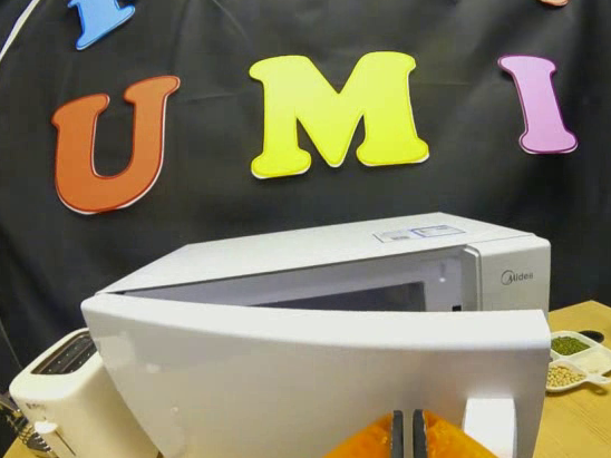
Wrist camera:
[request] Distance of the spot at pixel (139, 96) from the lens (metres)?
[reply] 0.63 m.
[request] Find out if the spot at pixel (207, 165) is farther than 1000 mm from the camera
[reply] Nope.
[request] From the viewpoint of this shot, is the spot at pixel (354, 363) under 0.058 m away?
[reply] Nope.
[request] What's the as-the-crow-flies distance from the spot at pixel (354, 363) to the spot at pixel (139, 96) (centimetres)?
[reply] 73 cm.
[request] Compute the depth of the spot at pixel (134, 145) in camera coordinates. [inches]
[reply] 25 in.
